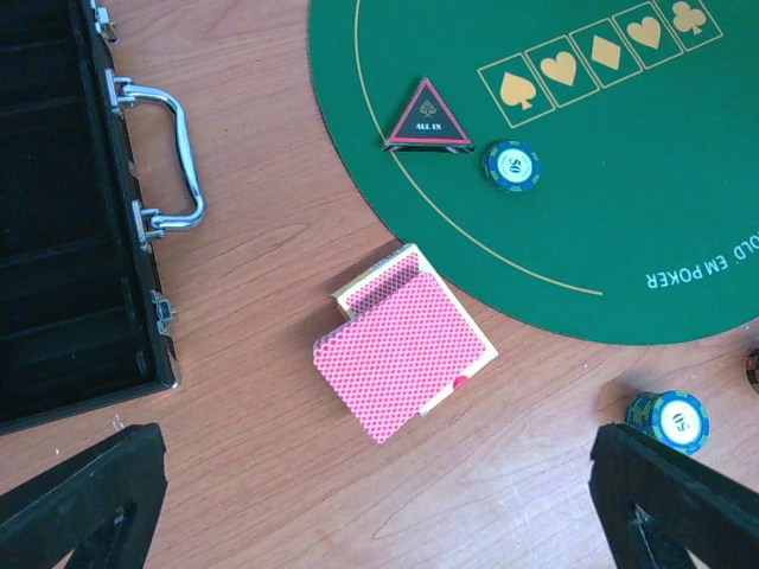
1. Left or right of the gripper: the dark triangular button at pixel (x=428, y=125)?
right
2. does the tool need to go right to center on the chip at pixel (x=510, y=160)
yes
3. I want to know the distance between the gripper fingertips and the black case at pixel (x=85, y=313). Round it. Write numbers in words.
twenty-five centimetres
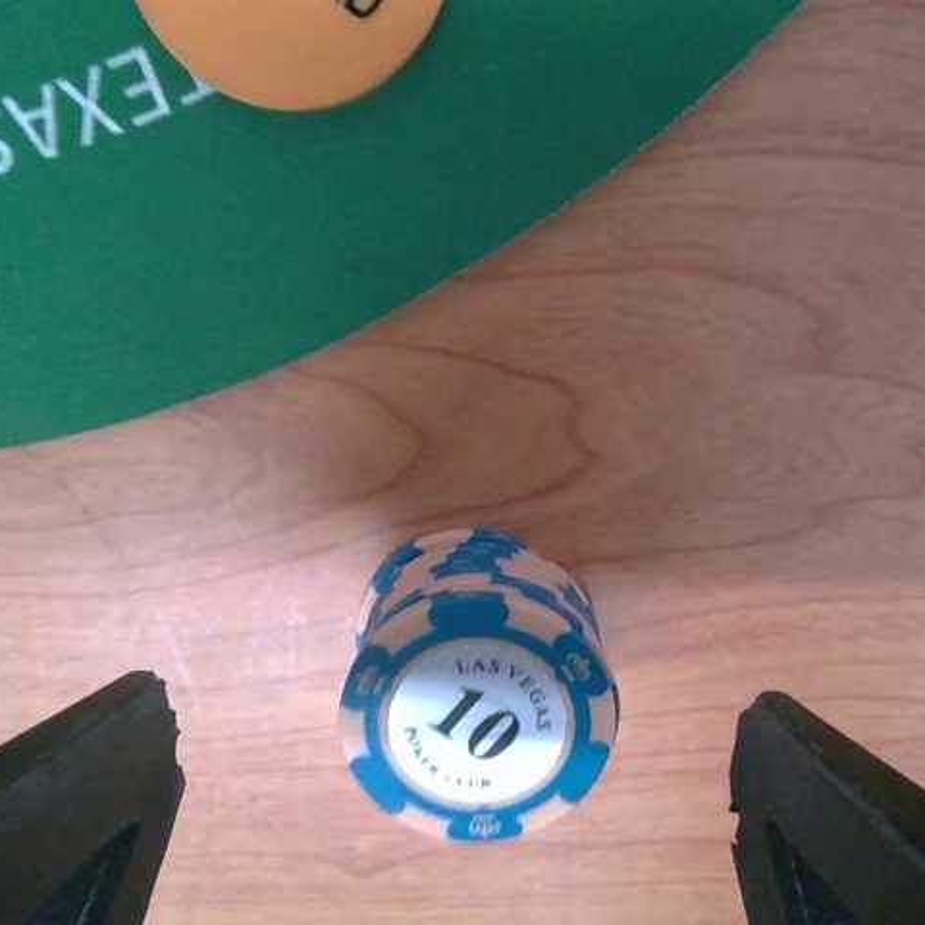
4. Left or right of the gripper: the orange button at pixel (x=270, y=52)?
left
